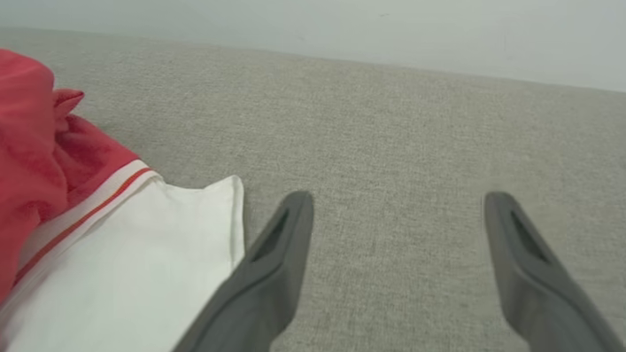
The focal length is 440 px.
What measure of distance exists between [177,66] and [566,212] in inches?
12.54

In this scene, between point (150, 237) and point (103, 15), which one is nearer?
point (150, 237)

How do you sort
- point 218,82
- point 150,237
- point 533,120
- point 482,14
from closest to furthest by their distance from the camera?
1. point 150,237
2. point 533,120
3. point 218,82
4. point 482,14

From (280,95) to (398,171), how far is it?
12.5cm

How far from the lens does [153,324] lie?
19.2cm

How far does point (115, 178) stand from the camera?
0.807 ft

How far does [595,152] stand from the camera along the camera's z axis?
27.4 cm

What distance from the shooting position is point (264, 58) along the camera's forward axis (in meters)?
0.409

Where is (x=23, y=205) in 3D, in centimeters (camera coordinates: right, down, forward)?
(-12.1, 1.2, 20.5)

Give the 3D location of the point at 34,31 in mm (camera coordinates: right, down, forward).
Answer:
(-274, -144, 479)

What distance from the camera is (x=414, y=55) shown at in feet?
1.895

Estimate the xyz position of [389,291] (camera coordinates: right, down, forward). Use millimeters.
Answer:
(35, 54, 198)

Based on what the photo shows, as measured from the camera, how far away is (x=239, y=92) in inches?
13.44

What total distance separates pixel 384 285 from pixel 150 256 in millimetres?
109

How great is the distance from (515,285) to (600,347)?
20mm

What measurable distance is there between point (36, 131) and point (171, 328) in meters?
0.107

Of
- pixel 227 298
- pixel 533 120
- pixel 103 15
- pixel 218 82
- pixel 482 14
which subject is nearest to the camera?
pixel 227 298

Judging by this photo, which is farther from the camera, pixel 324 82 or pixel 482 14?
pixel 482 14

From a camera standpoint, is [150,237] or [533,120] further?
[533,120]

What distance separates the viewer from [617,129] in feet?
0.982

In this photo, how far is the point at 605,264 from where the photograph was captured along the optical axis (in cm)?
20.1

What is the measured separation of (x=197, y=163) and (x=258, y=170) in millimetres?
37

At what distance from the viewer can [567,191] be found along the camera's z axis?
0.799 feet
